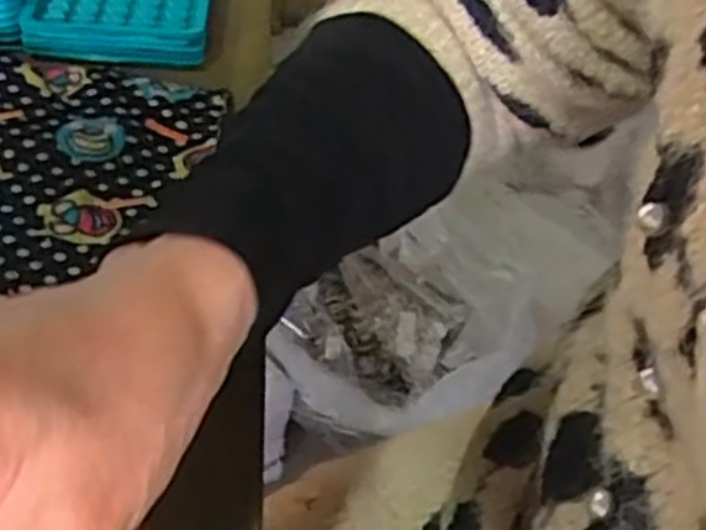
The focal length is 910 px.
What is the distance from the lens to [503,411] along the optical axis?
36.8 centimetres

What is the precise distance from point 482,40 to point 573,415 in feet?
0.447

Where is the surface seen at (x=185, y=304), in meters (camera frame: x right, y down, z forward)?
(-0.041, 0.010, 0.221)

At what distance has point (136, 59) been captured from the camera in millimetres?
458

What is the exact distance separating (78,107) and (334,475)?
210 mm

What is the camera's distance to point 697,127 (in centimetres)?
21.3

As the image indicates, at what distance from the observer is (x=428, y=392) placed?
1026 millimetres

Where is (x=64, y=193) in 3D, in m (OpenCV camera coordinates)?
(-0.123, -0.031, 0.374)

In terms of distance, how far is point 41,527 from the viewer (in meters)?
0.191

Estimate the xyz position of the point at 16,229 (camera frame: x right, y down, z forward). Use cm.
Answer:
(-13.8, -1.4, 35.7)

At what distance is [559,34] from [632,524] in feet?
0.532

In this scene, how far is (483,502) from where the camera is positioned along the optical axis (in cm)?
32.7

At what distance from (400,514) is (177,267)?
20.1 centimetres

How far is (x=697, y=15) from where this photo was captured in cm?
22.5

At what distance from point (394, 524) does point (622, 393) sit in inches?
6.92

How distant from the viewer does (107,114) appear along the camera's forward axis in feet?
1.349

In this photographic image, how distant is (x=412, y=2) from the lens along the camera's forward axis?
0.334 metres
